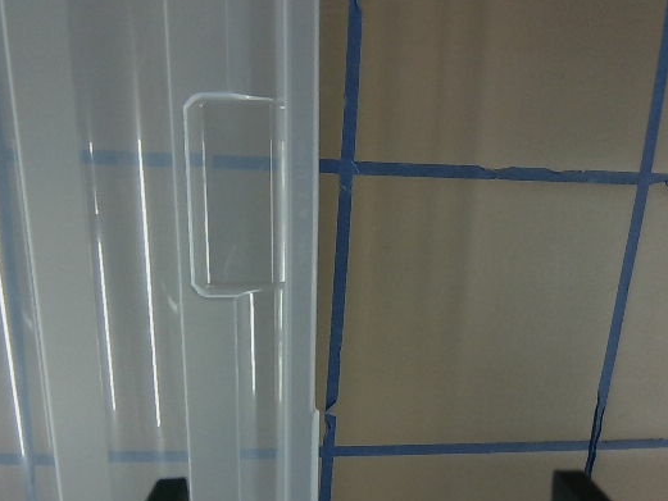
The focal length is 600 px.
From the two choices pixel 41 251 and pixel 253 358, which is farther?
pixel 253 358

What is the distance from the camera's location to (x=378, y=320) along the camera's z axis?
1.568 ft

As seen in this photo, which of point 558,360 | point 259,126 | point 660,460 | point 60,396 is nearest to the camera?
point 259,126

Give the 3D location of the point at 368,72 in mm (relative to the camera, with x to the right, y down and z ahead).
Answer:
(25, -127, 430)

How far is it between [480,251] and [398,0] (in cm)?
19.6

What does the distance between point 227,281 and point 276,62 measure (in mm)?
164

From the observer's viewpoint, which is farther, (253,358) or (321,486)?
(321,486)

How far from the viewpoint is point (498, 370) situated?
503 millimetres

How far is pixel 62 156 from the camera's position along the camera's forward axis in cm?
41.5

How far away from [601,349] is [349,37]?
331mm

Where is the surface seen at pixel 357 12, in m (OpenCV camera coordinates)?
(0.016, -0.165, 0.419)

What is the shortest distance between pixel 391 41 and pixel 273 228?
15.8cm

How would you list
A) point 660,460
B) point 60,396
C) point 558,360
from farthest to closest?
1. point 660,460
2. point 558,360
3. point 60,396

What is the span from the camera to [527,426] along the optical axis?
0.521 metres

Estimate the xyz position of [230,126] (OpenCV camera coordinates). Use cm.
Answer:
(-7.4, -8.8, 42.6)

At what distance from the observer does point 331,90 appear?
0.429 metres

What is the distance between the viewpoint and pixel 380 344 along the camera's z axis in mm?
483

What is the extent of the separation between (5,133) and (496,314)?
0.391 meters

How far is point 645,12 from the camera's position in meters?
0.444

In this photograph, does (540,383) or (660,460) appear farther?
(660,460)

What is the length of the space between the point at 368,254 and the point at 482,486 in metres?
0.244

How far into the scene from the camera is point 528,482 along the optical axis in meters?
0.536

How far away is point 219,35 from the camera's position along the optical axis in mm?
411
